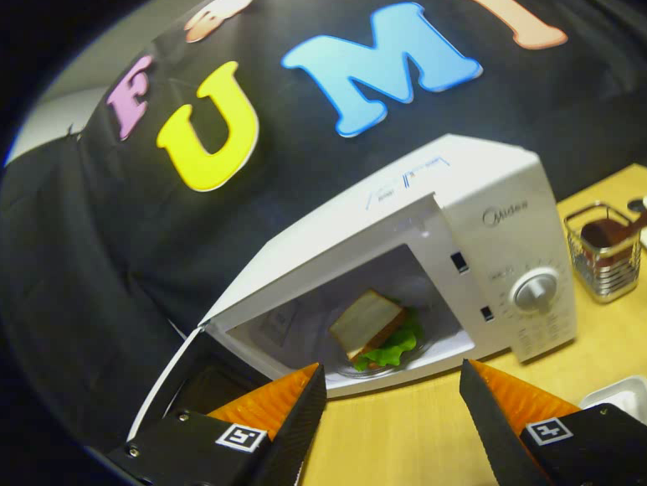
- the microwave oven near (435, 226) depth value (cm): 17.9
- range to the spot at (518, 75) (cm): 32.8
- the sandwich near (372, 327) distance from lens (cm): 33.1
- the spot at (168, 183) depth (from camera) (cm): 61.7
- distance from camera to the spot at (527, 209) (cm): 13.6
